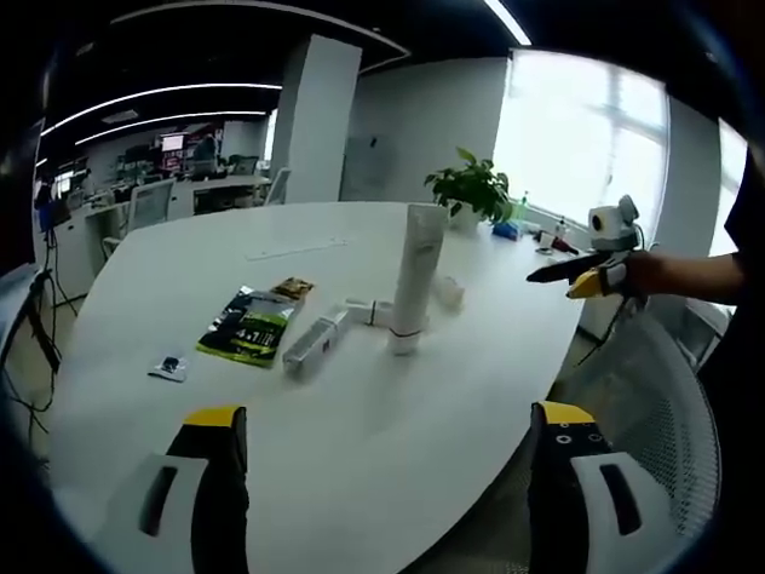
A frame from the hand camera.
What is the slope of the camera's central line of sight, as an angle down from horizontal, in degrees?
27
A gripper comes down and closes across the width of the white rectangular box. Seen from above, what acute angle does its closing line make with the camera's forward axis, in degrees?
67
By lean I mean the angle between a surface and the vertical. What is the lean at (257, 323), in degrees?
88
